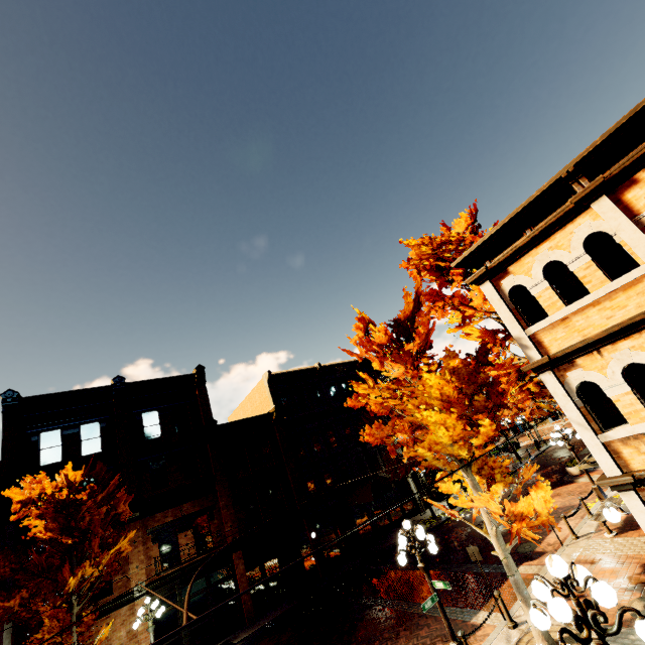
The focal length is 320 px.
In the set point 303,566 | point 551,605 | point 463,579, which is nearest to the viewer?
point 551,605

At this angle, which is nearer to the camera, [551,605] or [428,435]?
[551,605]

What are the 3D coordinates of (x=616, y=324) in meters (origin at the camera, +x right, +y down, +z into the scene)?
(6.31, 0.03, 6.93)

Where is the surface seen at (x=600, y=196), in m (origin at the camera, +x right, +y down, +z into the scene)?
(6.08, -2.77, 7.06)

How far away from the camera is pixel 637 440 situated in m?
6.91

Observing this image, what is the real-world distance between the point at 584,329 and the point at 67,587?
18.5 m

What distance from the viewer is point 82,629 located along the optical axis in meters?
12.5

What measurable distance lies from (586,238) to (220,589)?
2314cm

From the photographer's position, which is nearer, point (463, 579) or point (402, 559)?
point (402, 559)

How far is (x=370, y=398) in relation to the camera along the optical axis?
10961mm

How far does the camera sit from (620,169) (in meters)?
6.76

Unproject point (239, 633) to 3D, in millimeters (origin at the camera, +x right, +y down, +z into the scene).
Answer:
(-4415, 16510, 17125)

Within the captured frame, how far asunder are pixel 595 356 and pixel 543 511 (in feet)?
13.3

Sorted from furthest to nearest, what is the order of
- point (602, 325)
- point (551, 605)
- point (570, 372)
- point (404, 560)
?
point (404, 560) > point (570, 372) > point (602, 325) > point (551, 605)

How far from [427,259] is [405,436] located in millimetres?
11606

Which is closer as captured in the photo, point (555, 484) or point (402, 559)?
point (402, 559)

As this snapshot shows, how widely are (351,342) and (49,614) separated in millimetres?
15421

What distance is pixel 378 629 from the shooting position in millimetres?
12344

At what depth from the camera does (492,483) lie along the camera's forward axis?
405 inches

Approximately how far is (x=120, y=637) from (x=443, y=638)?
15144mm

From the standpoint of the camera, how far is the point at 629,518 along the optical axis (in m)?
12.7

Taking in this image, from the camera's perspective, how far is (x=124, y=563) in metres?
16.8

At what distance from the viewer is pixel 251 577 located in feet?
64.7
